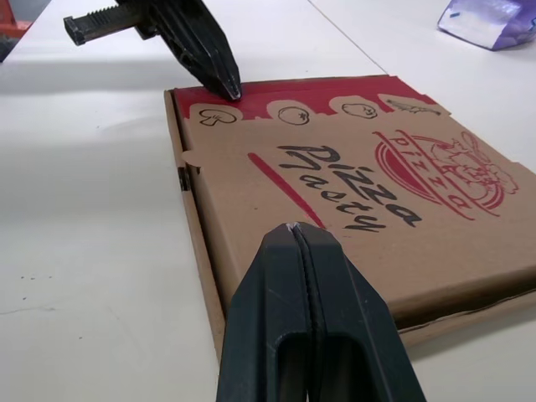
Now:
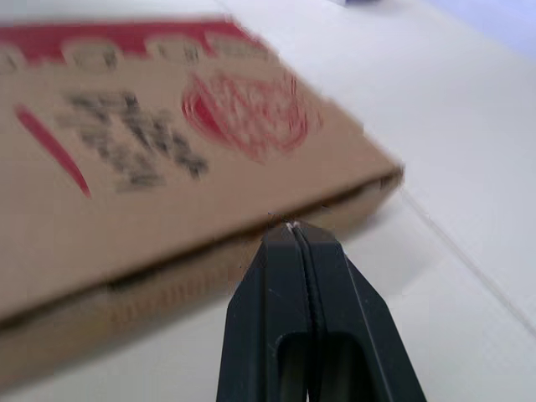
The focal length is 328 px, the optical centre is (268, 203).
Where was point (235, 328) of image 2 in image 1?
on the gripper
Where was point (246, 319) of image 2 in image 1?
on the gripper
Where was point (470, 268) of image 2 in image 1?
out of view
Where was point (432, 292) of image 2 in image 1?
out of view
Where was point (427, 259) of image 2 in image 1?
out of view
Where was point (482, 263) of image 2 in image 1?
out of view
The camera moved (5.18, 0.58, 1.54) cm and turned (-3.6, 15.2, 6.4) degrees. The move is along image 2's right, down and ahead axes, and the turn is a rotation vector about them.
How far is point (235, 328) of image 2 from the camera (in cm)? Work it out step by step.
Match in image 1: it moves with the camera, so can't triangulate
Estimated depth ≈ 6.1 cm
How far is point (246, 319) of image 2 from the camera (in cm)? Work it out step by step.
Match in image 1: it moves with the camera, so can't triangulate
Estimated depth ≈ 6.1 cm
